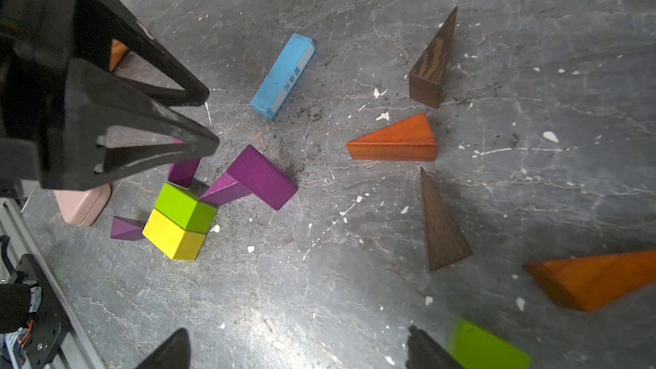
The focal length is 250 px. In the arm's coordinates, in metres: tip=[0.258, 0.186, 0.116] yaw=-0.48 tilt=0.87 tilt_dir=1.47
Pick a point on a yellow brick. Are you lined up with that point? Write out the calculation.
Yellow brick: at (179, 222)
Spot straight below the gripper: (360, 315)
Offset right in the picture ~ -0.170 m
Offset up in the picture ~ 0.076 m
Picture right, in the arm's axes = (cos(yaw), sin(yaw)) = (cos(-0.48), sin(-0.48)) = (0.887, -0.462)
Picture up, in the arm's axes = (-sin(yaw), cos(yaw)) = (0.462, 0.887)
Move = offset right * picture right + offset up * picture up = -0.170 * (0.887, -0.462) + 0.076 * (0.462, 0.887) = (-0.116, 0.146) m
Target = tip + move = (0.258, 0.186) + (-0.116, 0.146) = (0.142, 0.332) m
Length of the move = sqrt((-0.116)**2 + 0.146**2) = 0.186 m
Lined up (within 0.02 m)? 0.186 >= 0.02, so no
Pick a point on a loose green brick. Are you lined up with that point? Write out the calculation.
Loose green brick: at (490, 359)
Spot straight below the gripper: (360, 315)
Offset right in the picture ~ 0.073 m
Offset up in the picture ~ -0.014 m
Picture right, in the arm's axes = (cos(yaw), sin(yaw)) = (cos(-0.48), sin(-0.48)) = (0.887, -0.462)
Picture up, in the arm's axes = (-sin(yaw), cos(yaw)) = (0.462, 0.887)
Move = offset right * picture right + offset up * picture up = 0.073 * (0.887, -0.462) + (-0.014) * (0.462, 0.887) = (0.058, -0.046) m
Target = tip + move = (0.258, 0.186) + (0.058, -0.046) = (0.316, 0.140) m
Length of the move = sqrt(0.058**2 + (-0.046)**2) = 0.074 m
Lined up (within 0.02 m)? 0.074 >= 0.02, so no
